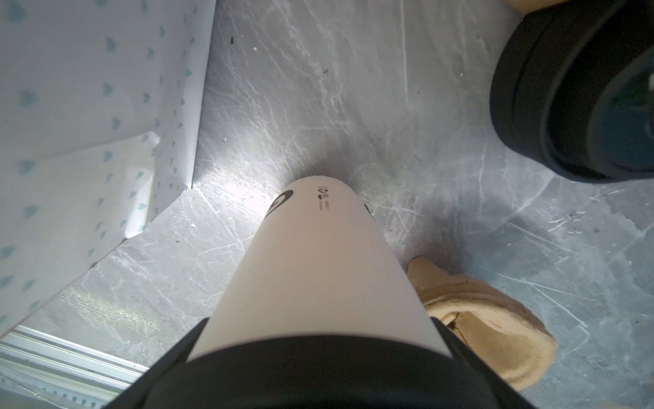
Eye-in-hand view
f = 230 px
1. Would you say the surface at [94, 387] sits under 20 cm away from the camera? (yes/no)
no
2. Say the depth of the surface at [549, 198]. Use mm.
approximately 161 mm
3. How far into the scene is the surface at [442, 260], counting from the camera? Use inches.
approximately 7.3 in
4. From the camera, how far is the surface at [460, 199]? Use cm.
approximately 16.2 cm
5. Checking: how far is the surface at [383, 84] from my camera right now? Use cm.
approximately 13.2 cm
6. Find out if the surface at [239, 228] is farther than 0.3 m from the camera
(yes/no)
no
